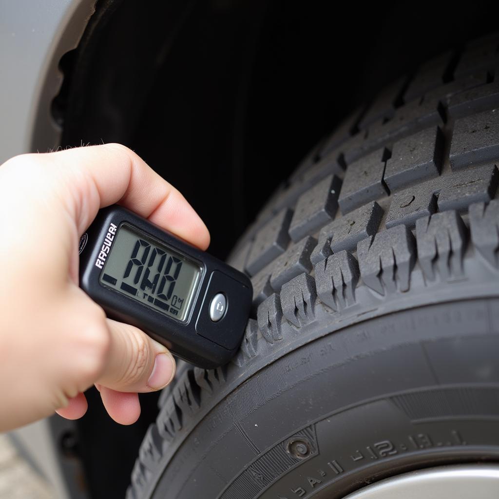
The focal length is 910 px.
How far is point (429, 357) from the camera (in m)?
0.30
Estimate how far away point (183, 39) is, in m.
0.42
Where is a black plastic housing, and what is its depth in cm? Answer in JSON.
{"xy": [159, 325], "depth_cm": 33.9}
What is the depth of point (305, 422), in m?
0.33
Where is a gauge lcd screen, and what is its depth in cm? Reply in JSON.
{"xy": [150, 273], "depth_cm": 34.4}
